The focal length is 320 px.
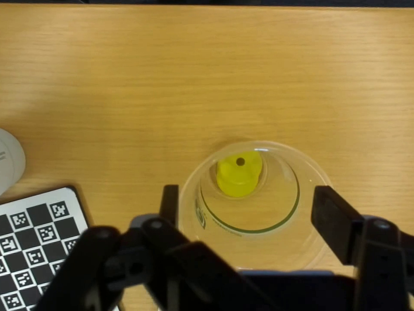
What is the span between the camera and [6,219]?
0.289 meters

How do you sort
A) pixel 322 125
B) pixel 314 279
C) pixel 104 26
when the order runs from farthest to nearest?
1. pixel 322 125
2. pixel 104 26
3. pixel 314 279

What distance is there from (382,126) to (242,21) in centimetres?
15.1

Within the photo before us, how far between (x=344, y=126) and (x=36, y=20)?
277 millimetres

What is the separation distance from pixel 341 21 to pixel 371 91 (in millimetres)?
63

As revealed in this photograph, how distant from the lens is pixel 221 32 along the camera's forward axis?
26.3 cm

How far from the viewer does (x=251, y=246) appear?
0.312m

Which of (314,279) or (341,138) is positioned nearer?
(314,279)

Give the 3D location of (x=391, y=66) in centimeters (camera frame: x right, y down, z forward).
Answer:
(15.3, -7.4, 27.2)

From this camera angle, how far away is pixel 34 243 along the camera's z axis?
29.6 centimetres

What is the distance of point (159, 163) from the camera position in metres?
0.289

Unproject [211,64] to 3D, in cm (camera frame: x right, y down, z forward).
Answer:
(0.3, -7.7, 26.8)

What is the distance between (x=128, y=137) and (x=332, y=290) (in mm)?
225

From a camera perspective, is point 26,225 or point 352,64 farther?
point 26,225

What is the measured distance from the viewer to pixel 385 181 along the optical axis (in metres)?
0.297

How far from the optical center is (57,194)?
287 mm

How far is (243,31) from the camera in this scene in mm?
263
